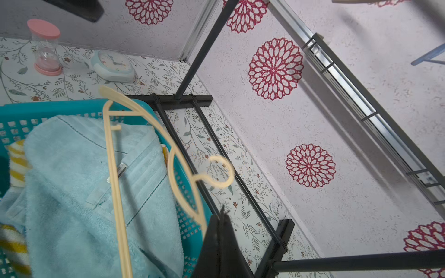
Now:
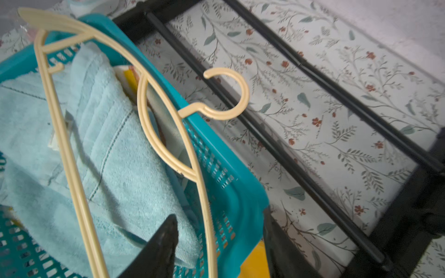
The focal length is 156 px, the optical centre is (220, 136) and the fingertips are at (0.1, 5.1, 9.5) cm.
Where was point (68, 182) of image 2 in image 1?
[115, 209]
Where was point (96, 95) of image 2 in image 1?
[150, 157]
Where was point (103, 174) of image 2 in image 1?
[142, 209]
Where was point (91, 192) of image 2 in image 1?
[129, 220]
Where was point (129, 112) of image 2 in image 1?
[165, 173]
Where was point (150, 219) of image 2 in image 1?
[165, 244]
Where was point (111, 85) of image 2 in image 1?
[161, 155]
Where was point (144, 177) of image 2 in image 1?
[167, 216]
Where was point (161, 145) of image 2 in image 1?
[181, 196]
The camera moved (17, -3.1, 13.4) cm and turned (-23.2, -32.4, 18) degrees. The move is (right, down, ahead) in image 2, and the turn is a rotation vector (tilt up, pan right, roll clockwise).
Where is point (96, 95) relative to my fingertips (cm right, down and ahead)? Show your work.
Match in image 1: (150, 157)
Lens distortion: small
With the camera's turn undone = (150, 157) rotated by (23.2, 32.4, -18) degrees = (241, 99)
Shift in x = 241 - 96 = 145 px
Pixels from centre = 241 - 220 = 21 px
Depth = (focal length * move right - pixels from centre * move ahead) / shift = (156 * 17 - 21 * 13.4) / 145 = (2652 - 281.4) / 145 = 2370.6 / 145 = 16.3 cm
Right of the camera ≈ -13.1 cm
Down from the camera ≈ -4.0 cm
Offset = (right, down, depth) - fingertips = (-13.1, -4.0, 16.3) - (0.1, 5.1, 9.5) = (-13.2, -9.1, 6.8) cm
Would the fingertips close on that exact spot? no
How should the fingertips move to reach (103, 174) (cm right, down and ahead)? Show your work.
Match in image 1: (142, 209)
Lens distortion: small
With the camera's turn undone = (142, 209) rotated by (23.2, 32.4, -18) degrees = (251, 142)
Shift in x = 251 - 103 = 148 px
Pixels from centre = 251 - 220 = 31 px
Depth = (focal length * move right - pixels from centre * move ahead) / shift = (156 * 17 - 31 * 13.4) / 148 = (2652 - 415.4) / 148 = 2236.6 / 148 = 15.1 cm
Right of the camera ≈ -11.4 cm
Down from the camera ≈ 3.4 cm
Offset = (right, down, depth) - fingertips = (-11.4, 3.4, 15.1) - (0.1, 5.1, 9.5) = (-11.5, -1.7, 5.6) cm
Would the fingertips close on that exact spot? no
